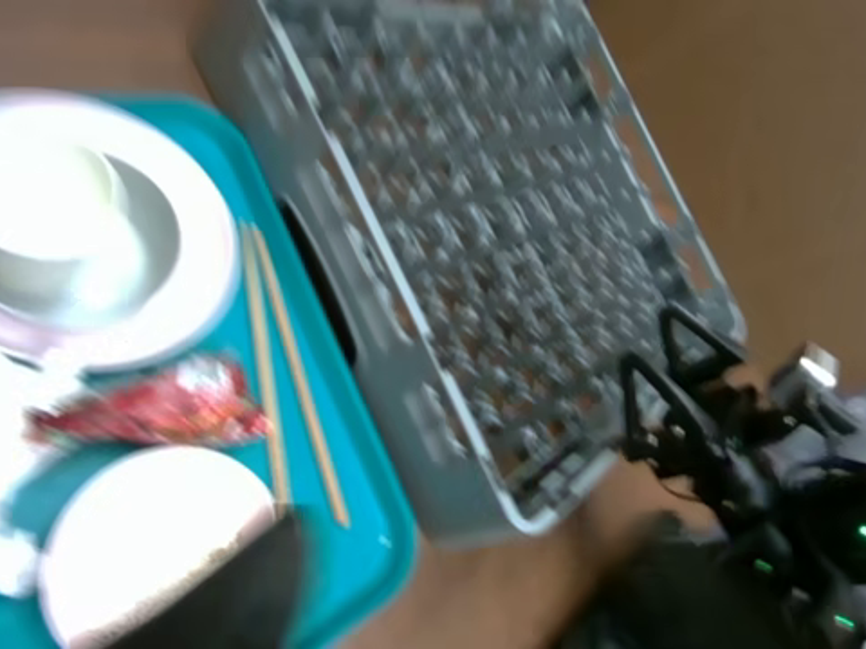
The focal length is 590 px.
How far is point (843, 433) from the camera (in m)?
0.388
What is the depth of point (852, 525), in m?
0.388
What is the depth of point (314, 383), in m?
0.459
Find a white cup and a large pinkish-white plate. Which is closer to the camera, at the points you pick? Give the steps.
White cup: at (27, 190), depth ≈ 29.6 cm
Large pinkish-white plate: at (163, 325), depth ≈ 39.0 cm
Comparison: 29.6 < 39.0
Closer: white cup
